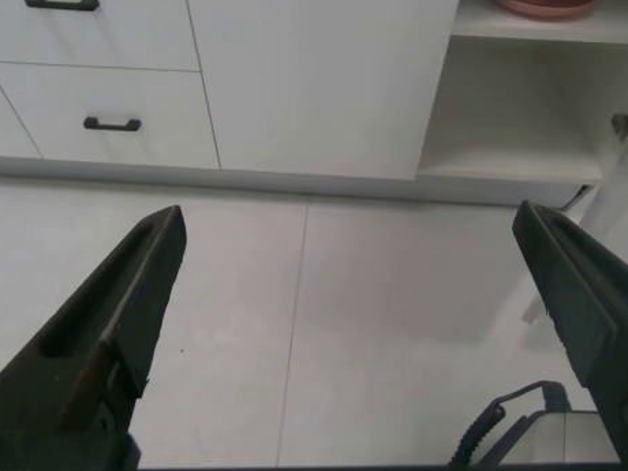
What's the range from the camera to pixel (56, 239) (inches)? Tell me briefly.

Pixel (56, 239) has a depth from the camera of 35.8 in.

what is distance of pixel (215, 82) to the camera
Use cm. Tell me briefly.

Pixel (215, 82) has a depth from the camera of 74.1 cm.

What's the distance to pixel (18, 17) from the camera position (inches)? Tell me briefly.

The depth of pixel (18, 17) is 26.7 in.

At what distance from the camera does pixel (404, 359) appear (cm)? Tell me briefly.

The estimated depth of pixel (404, 359) from the camera is 76.5 cm.

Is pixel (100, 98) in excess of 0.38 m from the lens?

Yes.

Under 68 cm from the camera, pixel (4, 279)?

No.

